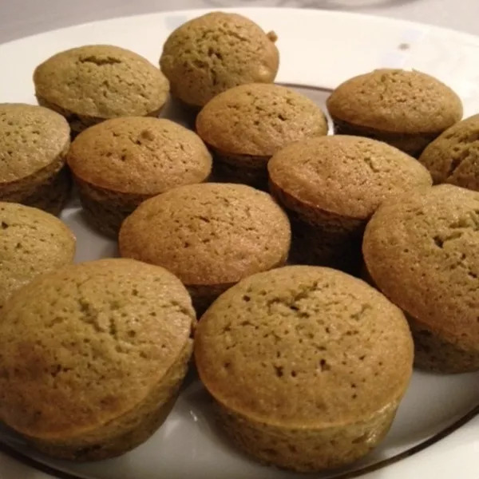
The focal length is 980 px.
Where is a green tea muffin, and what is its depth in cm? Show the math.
Pixel: (305, 365)
Edge pixels: (196, 330), (401, 397)
Size in pixels = sqrt((401 - 196)^2 + (397 - 330)^2) = 216 px
Real size: about 6.6 cm
Depth = focal length * real size / size in pixels = 980 * 6.6 / 216 = 29.9 cm
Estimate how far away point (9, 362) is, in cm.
29.6
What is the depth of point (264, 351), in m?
0.299
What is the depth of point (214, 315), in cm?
31.4
